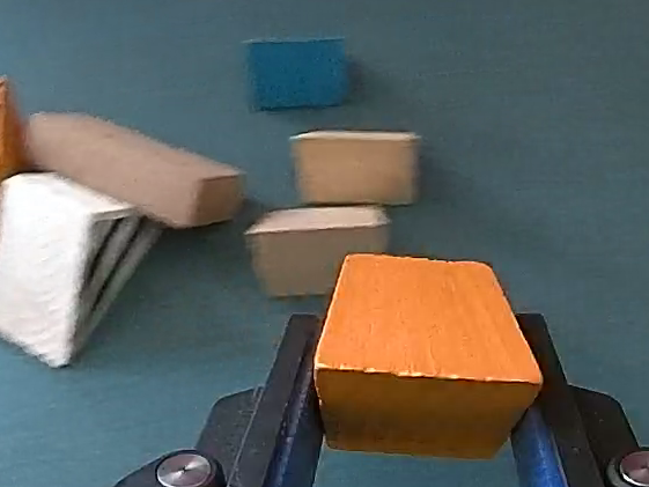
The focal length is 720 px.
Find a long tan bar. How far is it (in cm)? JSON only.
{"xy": [137, 168], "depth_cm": 16.6}
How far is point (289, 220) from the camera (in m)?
0.160
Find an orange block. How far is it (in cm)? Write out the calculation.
Location: (421, 364)
Edge pixels: (314, 349), (538, 366)
Size in pixels = √((538 − 314)² + (366 − 349)²) = 225 px
Actual size ≈ 3.0 cm
Distance from the camera = focal length × actual size / size in pixels = 720 × 3.0 / 225 = 9.6 cm
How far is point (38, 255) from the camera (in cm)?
15.3
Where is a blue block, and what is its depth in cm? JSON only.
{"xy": [296, 73], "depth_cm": 20.9}
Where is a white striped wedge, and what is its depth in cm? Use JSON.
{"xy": [61, 267], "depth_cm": 15.1}
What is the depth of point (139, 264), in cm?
17.6
